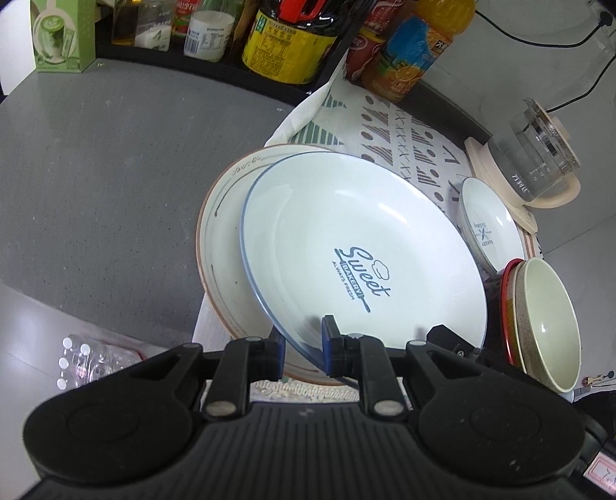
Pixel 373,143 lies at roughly 35.0 centimetres from the camera.
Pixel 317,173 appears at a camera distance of 21.3 centimetres.
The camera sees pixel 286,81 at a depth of 29.2 centimetres.
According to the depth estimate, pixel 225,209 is 20.3 centimetres from the camera.
